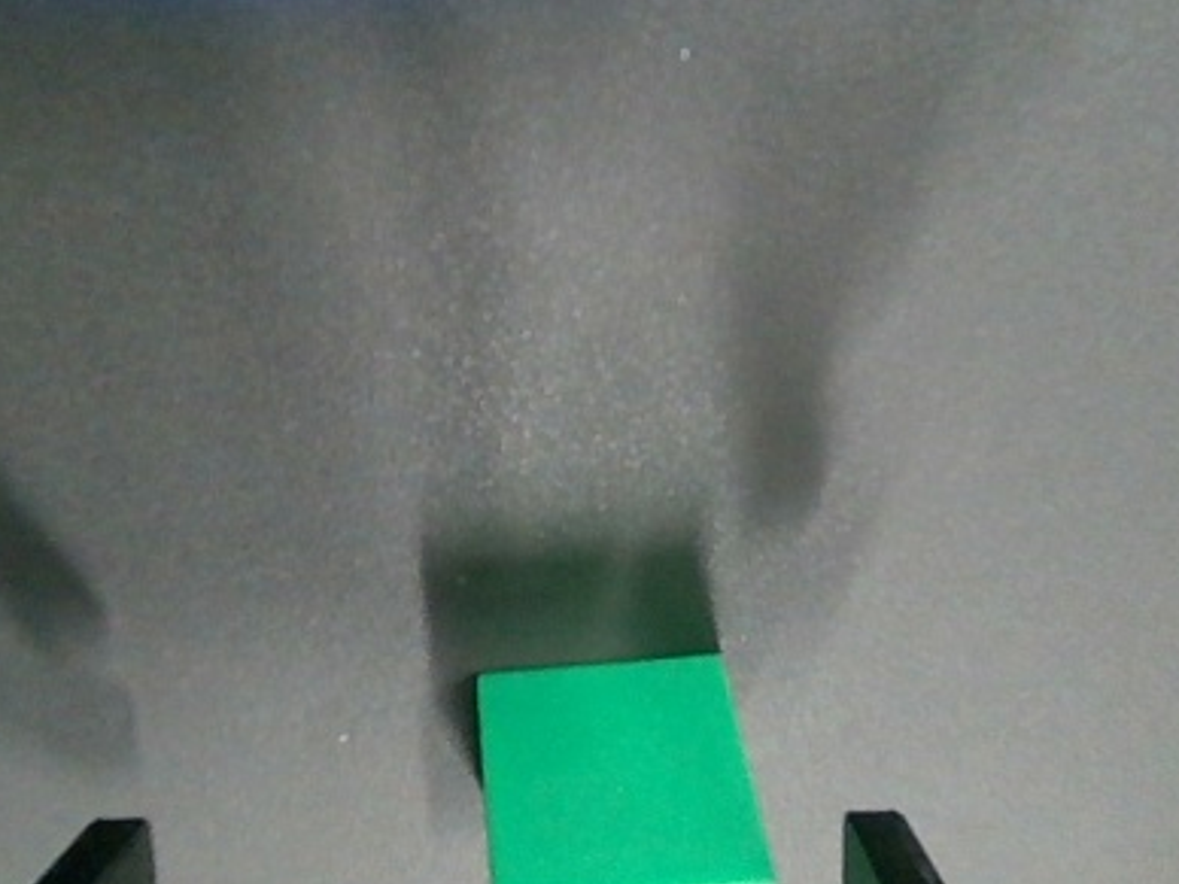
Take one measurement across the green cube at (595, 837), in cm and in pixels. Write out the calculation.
Actual size ≈ 3.4 cm
Opposite edges: (491, 845), (761, 825)
Apparent size = √((761 - 491)² + (845 - 825)²) = 271 px
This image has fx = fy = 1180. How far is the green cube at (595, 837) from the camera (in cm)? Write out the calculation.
Depth = focal length · actual size / apparent size = 1180 · 3.4 / 271 = 14.8 cm
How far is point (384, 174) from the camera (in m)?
0.106
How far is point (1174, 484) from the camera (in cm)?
15.0
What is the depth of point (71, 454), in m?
0.124
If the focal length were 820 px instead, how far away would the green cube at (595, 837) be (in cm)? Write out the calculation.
Depth = focal length · actual size / apparent size = 820 · 3.4 / 271 = 10.3 cm
